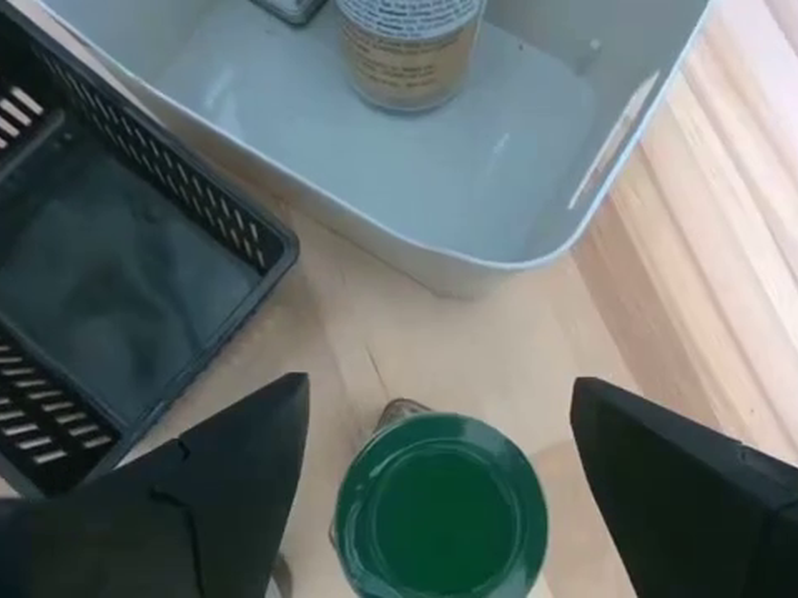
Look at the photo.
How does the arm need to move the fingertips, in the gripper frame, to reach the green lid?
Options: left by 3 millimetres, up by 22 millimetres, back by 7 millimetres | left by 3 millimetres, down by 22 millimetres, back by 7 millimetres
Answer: left by 3 millimetres, down by 22 millimetres, back by 7 millimetres
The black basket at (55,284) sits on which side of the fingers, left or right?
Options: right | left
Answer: left
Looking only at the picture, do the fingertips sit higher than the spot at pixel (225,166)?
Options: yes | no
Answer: no
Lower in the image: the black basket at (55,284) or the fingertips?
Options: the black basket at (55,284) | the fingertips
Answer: the fingertips
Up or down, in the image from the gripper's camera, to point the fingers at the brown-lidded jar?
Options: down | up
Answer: up
